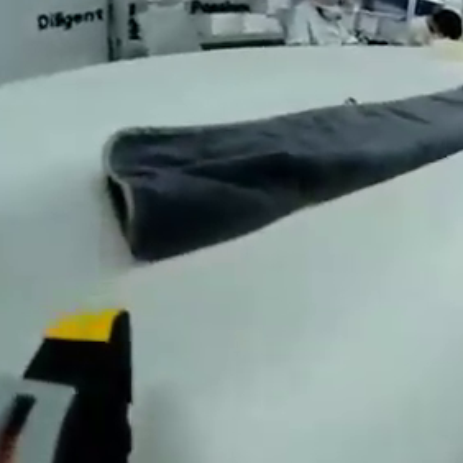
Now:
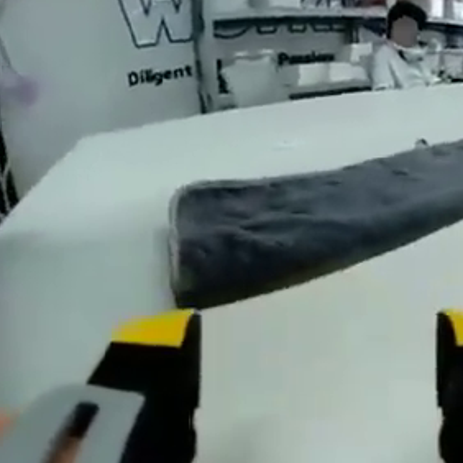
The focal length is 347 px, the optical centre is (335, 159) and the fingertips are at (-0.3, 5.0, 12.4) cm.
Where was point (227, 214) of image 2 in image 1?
[163, 160]
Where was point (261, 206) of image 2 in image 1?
[197, 153]
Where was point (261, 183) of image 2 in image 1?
[193, 130]
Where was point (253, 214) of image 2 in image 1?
[190, 160]
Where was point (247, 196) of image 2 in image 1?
[180, 143]
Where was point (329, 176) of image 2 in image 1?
[260, 127]
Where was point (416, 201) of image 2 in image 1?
[349, 156]
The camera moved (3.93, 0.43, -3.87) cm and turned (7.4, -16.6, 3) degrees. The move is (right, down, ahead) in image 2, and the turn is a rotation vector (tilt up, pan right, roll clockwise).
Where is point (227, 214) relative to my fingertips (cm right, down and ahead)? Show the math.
Same point in image 1: (163, 160)
Lens distortion: too large to triangulate
Estimated depth ≈ 29.3 cm
Right of the camera ≈ -9.5 cm
Down from the camera ≈ 4.8 cm
From the fingertips = (right, down, depth) - fingertips = (-9.5, 4.8, 29.3) - (-0.3, 5.0, 12.4) = (-9.2, -0.2, 16.9) cm
Is that point where the fingertips would close? no
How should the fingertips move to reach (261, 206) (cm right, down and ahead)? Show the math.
Same point in image 1: (197, 153)
Lens distortion: too large to triangulate
Estimated depth ≈ 31.3 cm
Right of the camera = (x - centre x) × depth / focal length = (261 - 335) × 31.3 / 347 = -6.7 cm
Down from the camera = (y - centre y) × depth / focal length = (206 - 159) × 31.3 / 347 = 4.2 cm
From the fingertips = (right, down, depth) - fingertips = (-6.7, 4.2, 31.3) - (-0.3, 5.0, 12.4) = (-6.4, -0.8, 18.9) cm
Is that point where the fingertips would close? no
